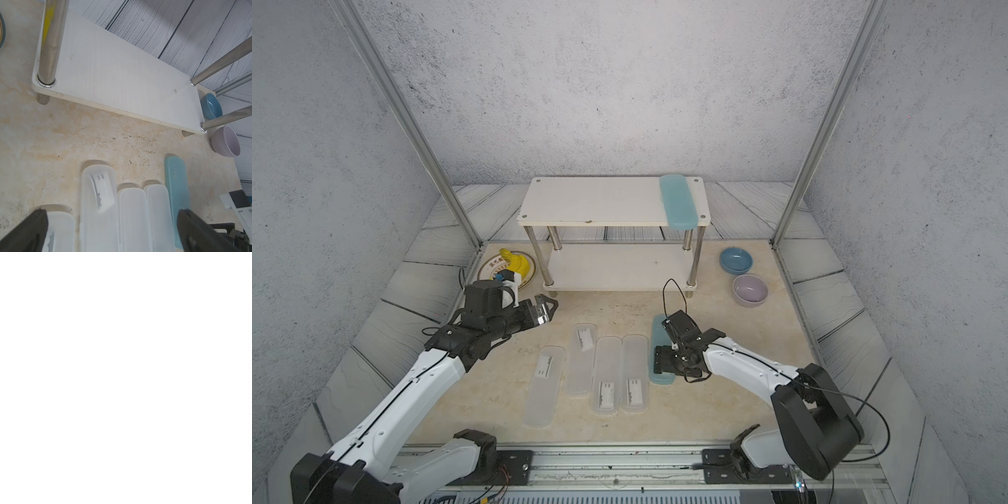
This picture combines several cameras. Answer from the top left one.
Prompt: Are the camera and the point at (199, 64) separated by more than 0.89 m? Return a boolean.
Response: false

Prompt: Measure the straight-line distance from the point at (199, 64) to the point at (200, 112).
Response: 27.0 cm

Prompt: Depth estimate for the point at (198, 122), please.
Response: 47.3 cm

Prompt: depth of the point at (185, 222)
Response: 8.2 cm

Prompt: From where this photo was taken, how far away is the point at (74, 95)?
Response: 24.5 cm

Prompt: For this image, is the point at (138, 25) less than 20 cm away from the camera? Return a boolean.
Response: false

